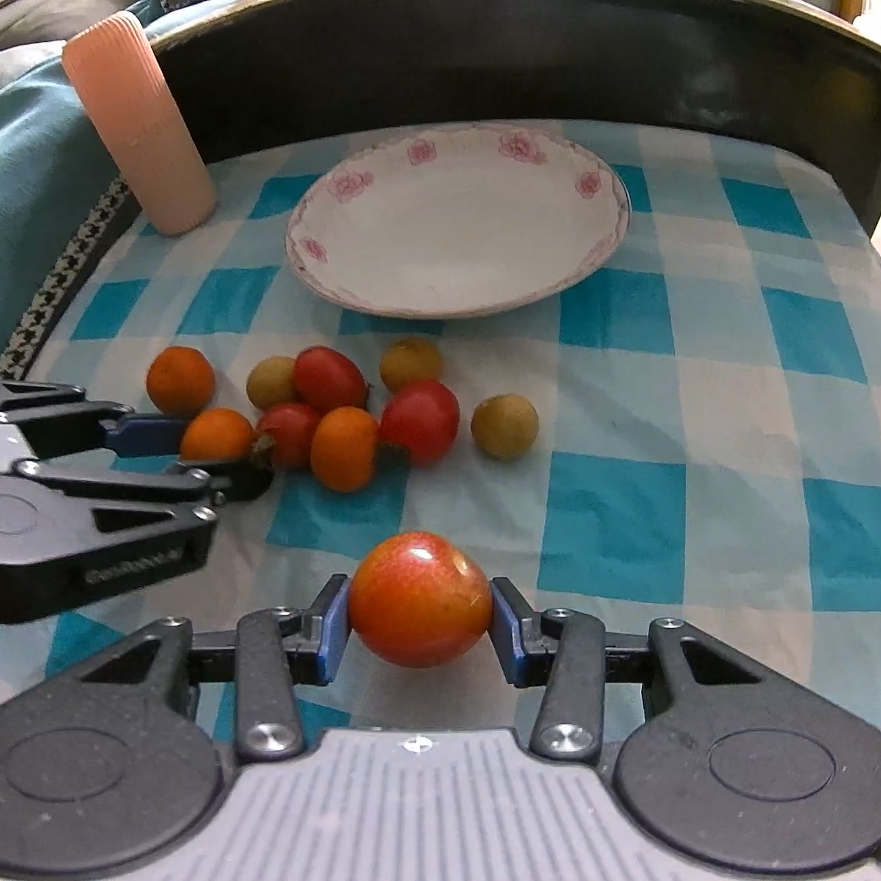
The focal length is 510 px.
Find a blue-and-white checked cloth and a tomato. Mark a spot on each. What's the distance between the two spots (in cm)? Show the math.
Blue-and-white checked cloth: at (739, 463), depth: about 17.5 cm
Tomato: at (419, 420), depth: about 18.8 cm
Gap in the image plane: about 13.1 cm
Depth gap = 18.8 - 17.5 = 1.3 cm
Straight-line distance = sqrt(gap in the image plane^2 + depth gap^2) = sqrt(13.1^2 + 1.3^2) = 13.2 cm
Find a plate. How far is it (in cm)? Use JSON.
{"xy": [483, 218], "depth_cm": 25.9}
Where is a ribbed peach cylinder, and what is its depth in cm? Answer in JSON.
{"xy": [133, 90], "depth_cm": 21.7}
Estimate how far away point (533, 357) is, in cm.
21.9
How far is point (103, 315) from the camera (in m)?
0.301
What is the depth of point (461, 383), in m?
0.219
